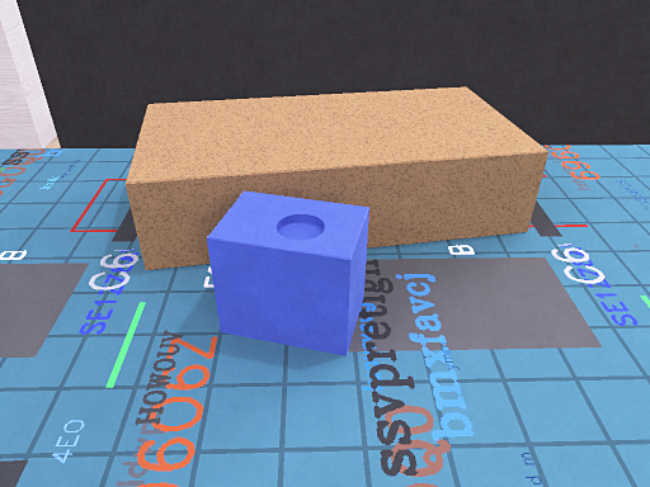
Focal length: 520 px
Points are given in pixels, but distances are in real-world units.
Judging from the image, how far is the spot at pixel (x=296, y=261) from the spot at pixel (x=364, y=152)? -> 0.101m
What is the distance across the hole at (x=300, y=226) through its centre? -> 0.021m
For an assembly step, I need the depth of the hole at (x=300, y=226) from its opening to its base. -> 0.004m
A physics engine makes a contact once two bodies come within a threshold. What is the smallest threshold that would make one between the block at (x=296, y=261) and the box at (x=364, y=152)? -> 0.017m
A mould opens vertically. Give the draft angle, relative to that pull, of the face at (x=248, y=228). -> 90 degrees
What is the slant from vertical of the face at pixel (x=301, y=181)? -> 0 degrees
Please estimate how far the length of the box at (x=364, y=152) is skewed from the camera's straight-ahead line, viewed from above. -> 79 degrees
